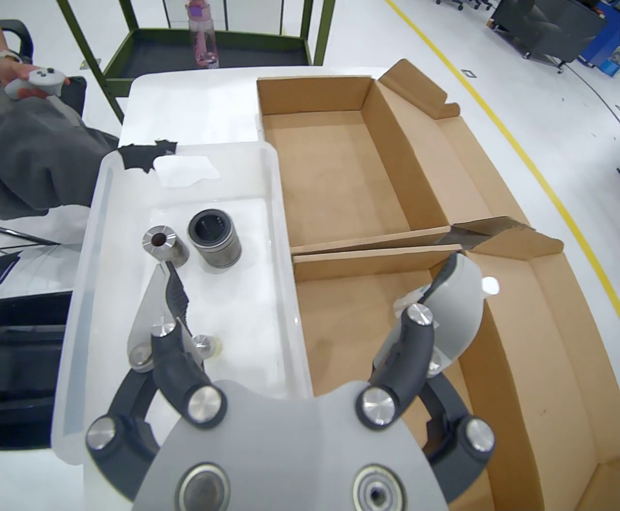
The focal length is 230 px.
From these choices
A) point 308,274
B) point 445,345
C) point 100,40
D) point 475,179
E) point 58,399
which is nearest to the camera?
point 445,345

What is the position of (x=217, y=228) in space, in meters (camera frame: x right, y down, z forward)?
(-0.107, -0.022, 0.291)

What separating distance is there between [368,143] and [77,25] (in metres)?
0.77

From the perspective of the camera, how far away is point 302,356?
19.0 cm

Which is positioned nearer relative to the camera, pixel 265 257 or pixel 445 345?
pixel 445 345

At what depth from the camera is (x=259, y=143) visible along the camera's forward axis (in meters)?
0.28

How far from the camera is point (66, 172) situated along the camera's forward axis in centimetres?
38.3

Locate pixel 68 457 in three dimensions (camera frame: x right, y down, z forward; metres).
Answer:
(-0.169, 0.154, 0.144)

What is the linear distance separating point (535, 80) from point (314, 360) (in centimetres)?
350.7

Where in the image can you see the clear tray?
(278, 202)

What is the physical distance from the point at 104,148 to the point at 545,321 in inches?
31.63

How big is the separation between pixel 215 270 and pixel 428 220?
12.00 inches

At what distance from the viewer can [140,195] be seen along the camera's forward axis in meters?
0.32

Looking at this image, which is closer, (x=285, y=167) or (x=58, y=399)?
(x=58, y=399)

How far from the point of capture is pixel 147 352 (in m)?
0.08

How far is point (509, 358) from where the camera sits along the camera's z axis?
0.746 ft

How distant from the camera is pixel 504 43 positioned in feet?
7.85

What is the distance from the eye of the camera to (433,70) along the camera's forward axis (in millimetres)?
1783
